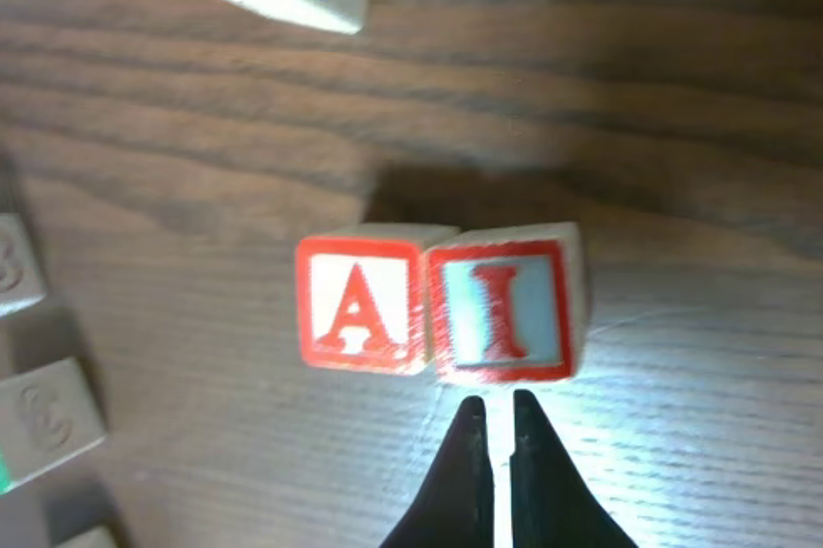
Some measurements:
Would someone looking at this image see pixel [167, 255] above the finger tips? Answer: yes
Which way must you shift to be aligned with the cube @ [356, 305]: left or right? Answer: left
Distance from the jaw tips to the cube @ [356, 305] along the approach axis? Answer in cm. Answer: 3.0
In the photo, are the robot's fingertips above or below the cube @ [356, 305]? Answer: below
